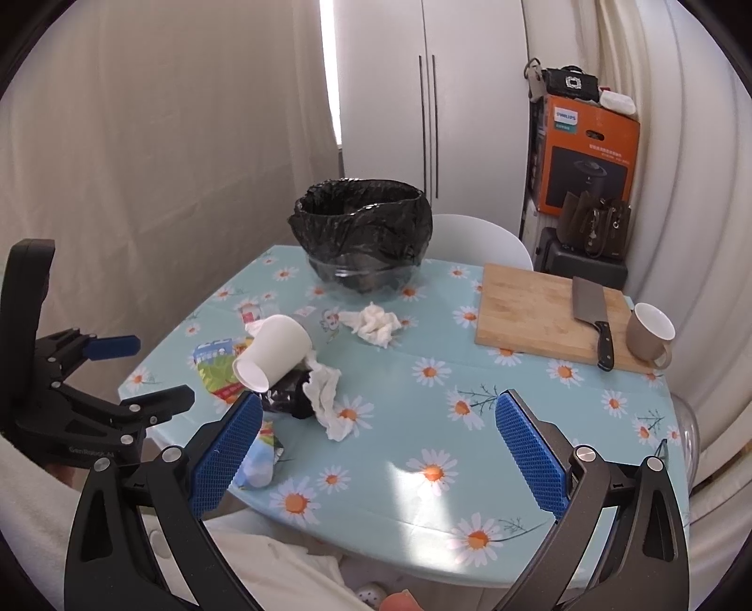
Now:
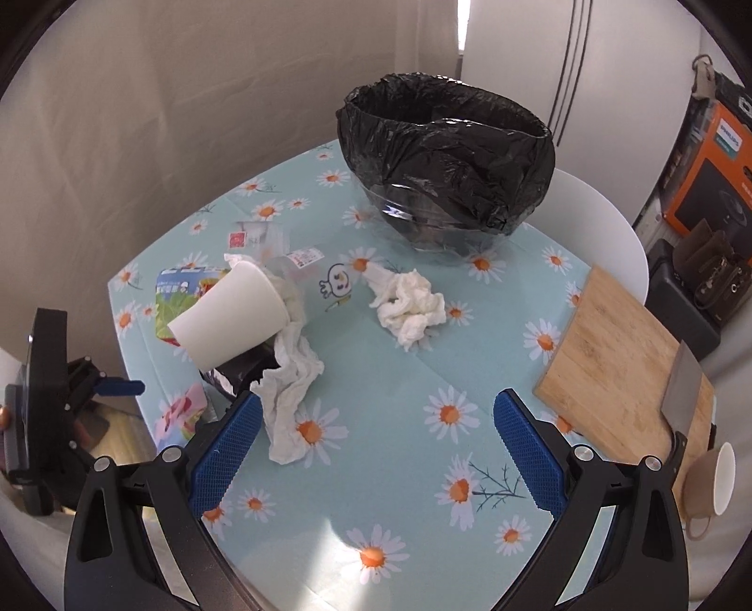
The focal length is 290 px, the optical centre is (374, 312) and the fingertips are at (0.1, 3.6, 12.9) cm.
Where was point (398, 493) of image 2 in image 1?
[424, 425]
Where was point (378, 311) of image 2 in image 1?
[358, 333]
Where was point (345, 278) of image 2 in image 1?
[333, 317]
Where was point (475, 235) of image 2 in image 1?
[399, 271]
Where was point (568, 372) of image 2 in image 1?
[492, 322]
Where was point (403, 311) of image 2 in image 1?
[374, 327]
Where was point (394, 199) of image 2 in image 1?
[344, 264]
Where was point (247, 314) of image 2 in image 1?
[288, 342]
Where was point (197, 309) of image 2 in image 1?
[252, 350]
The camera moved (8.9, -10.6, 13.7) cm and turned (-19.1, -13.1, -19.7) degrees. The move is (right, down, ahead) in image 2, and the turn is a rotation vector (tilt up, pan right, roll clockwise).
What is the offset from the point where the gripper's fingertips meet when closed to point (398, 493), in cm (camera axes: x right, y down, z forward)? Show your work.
Same point in image 1: (424, 425)
Lens distortion: too large to triangulate
Depth by eye ≈ 21.9 cm
Right of the camera ≈ 2.1 cm
Down from the camera ≈ 16.0 cm
From the fingertips = (right, down, depth) - fingertips = (2.1, 16.0, 21.9) - (0.1, 3.6, 12.9) = (2.0, 12.4, 9.0) cm
Between the fingers? no
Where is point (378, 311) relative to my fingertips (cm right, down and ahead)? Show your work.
Same point in image 1: (358, 333)
Lens distortion: small
Corrected for the turn = (358, 333) rotated by (19.1, 13.1, 19.7) degrees = (435, 241)
Shift in y = 241 - 311 = -70 px
Pixels from centre = 241 - 312 = -71 px
Depth = (focal length · move down - pixels from centre · move ahead) / shift = (290 · (-10.6) - (-71) · 13.7) / (-70) = (-3074 - (-972.7)) / (-70) = -2101.3 / (-70) = 30.0 cm
Right of the camera = (x - centre x) · depth / focal length = (378 - 374) · 30.0 / 290 = 0.4 cm
Down from the camera = (y - centre y) · depth / focal length = (311 - 312) · 30.0 / 290 = -0.1 cm
From the fingertips = (right, down, depth) - fingertips = (0.4, -0.1, 30.0) - (0.1, 3.6, 12.9) = (0.3, -3.7, 17.1) cm
Between the fingers? no
